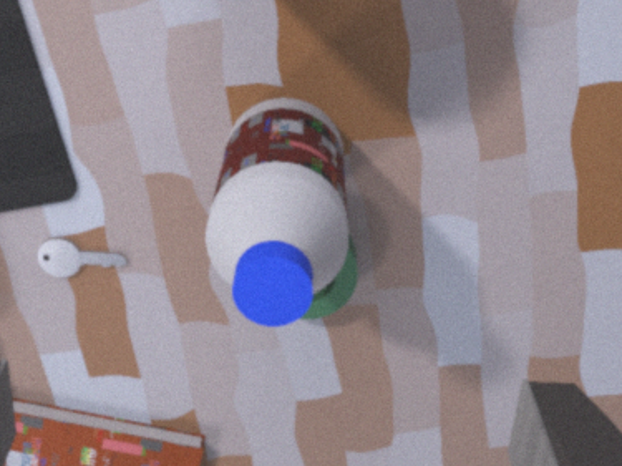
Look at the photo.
viewer distance to the bottle at pixel (x=279, y=209): 14.0 in.
camera-to-key at pixel (x=73, y=257) distance: 19.2 in.
viewer distance to point (x=435, y=196): 18.6 in.
measured depth of point (x=27, y=70): 17.4 in.
